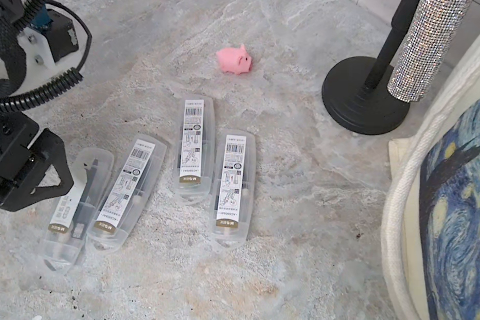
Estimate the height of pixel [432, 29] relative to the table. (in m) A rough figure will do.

Relative to the table, the height of pixel [432, 29] is 0.17 meters.

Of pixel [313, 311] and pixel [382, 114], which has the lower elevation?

Of pixel [313, 311] and pixel [382, 114], pixel [313, 311] is lower.

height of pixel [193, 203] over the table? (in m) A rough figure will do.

Relative to the table, the height of pixel [193, 203] is 0.00 meters.

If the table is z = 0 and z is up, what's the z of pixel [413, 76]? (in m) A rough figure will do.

Pixel [413, 76] is 0.13 meters above the table.

